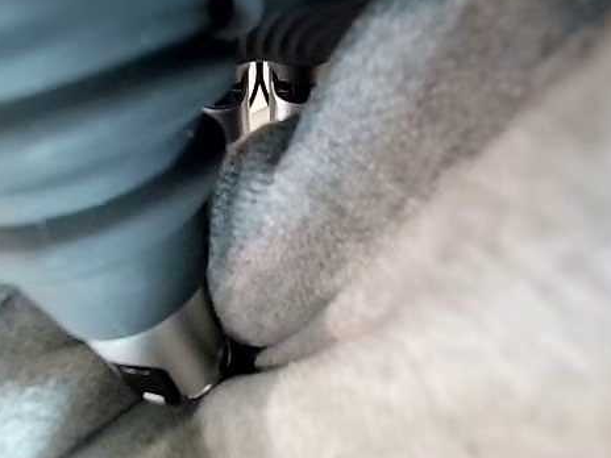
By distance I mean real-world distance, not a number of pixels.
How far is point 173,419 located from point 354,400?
3.9cm

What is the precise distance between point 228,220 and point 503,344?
1.67 inches

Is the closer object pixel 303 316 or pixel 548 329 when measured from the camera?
pixel 548 329

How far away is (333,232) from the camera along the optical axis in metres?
0.064

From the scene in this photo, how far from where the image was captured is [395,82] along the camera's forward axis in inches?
2.33

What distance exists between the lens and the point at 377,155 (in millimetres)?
61

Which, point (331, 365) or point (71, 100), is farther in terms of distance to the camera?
point (331, 365)

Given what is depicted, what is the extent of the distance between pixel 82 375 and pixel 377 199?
0.062 metres

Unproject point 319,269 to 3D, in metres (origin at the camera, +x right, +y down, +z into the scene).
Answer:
(0.002, 0.006, 0.065)

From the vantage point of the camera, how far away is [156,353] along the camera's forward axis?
0.070 meters

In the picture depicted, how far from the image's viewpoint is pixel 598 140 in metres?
0.045

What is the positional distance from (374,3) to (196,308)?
2.31 inches

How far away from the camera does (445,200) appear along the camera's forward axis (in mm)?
56

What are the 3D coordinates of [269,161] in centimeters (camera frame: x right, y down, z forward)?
(-0.6, -1.2, 6.7)

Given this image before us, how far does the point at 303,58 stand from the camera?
0.084 meters

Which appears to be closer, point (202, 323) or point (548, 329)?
point (548, 329)

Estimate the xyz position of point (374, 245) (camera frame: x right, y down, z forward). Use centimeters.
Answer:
(1.0, 0.2, 6.3)

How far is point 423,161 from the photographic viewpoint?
58mm

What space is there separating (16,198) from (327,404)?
0.051 m

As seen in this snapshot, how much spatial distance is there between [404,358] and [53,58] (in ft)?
0.182

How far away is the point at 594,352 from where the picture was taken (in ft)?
0.147
